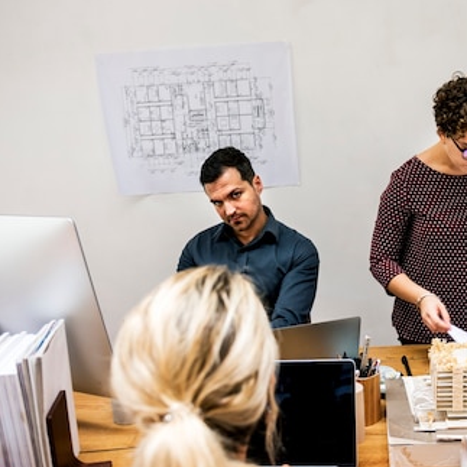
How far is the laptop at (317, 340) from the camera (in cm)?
150.3
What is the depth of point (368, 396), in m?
1.534
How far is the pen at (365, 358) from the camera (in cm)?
154.4
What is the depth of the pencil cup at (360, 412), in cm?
147.4
